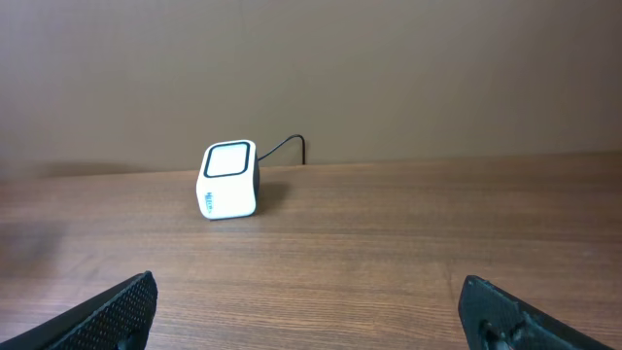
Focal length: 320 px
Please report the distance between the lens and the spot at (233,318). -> Approximately 32.2 centimeters.
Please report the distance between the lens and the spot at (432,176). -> Approximately 54.3 centimeters.
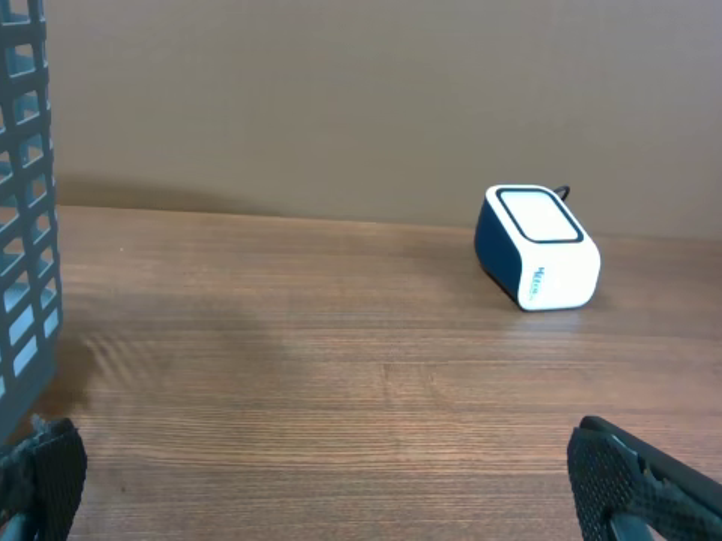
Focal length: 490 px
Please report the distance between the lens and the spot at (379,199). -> Approximately 62.9 centimeters.
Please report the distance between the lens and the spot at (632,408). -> Approximately 38.5 centimeters.
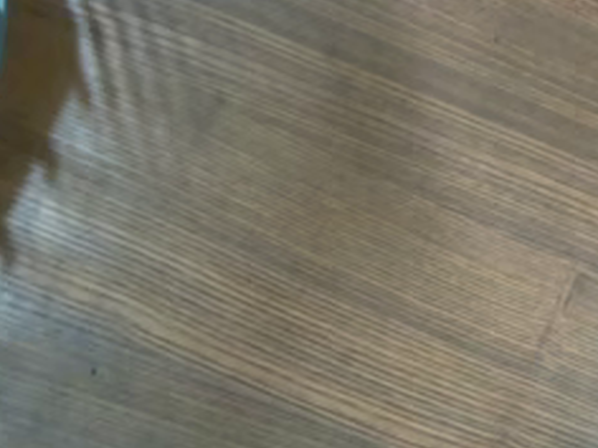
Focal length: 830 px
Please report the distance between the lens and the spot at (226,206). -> Approximately 33.9 centimeters.
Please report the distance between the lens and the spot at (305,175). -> Approximately 34.2 centimeters.
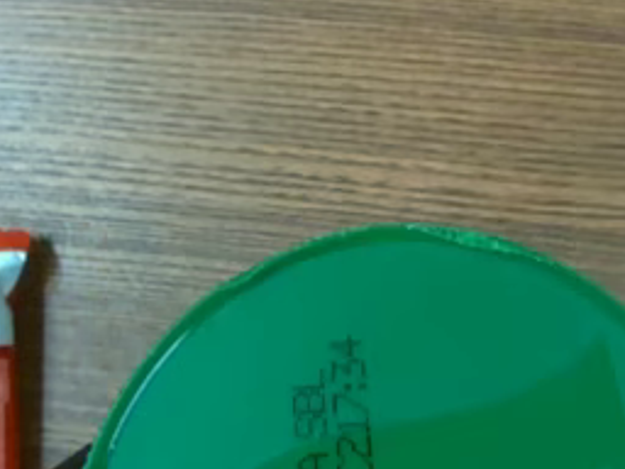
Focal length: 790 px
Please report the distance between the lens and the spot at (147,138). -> Approximately 21.9 centimeters.
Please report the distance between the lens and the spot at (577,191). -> Approximately 20.1 centimeters.
